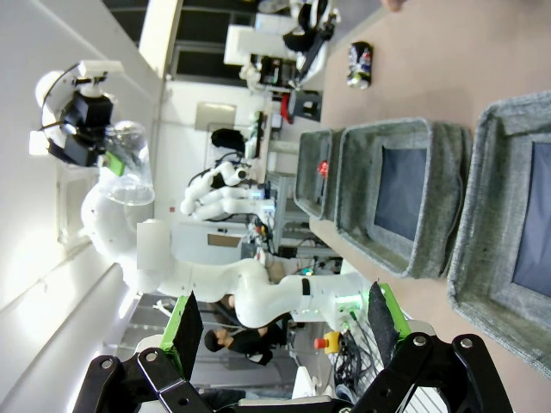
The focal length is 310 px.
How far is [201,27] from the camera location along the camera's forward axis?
4998 millimetres

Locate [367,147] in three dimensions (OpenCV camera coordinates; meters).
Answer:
(0.195, -0.145, 0.625)

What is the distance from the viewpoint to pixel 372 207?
634 mm

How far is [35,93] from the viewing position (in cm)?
169.8

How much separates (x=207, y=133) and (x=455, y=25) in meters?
5.436

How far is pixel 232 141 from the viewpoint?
5.127 meters

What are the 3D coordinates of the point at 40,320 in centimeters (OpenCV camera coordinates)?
(-173.8, 77.1, 182.1)

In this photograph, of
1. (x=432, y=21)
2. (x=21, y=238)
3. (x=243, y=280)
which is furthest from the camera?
(x=21, y=238)

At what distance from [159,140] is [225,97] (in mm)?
1426

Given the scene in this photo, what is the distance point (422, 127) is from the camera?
42.4 centimetres

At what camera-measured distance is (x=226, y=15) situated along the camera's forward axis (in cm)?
501.4

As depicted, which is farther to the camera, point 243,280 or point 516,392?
point 243,280

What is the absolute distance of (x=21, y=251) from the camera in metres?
1.676

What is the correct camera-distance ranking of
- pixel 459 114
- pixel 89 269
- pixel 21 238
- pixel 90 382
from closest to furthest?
1. pixel 90 382
2. pixel 459 114
3. pixel 21 238
4. pixel 89 269

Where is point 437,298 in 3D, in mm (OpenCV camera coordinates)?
(247, 121, 420)

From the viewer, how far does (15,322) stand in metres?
1.489

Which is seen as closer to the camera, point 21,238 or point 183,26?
point 21,238

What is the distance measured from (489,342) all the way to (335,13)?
5.323ft

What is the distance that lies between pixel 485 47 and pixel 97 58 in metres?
3.397

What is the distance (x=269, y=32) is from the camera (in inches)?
172.58

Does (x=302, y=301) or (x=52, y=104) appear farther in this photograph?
(x=302, y=301)

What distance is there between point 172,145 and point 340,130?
17.106ft

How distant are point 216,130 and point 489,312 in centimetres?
560.5
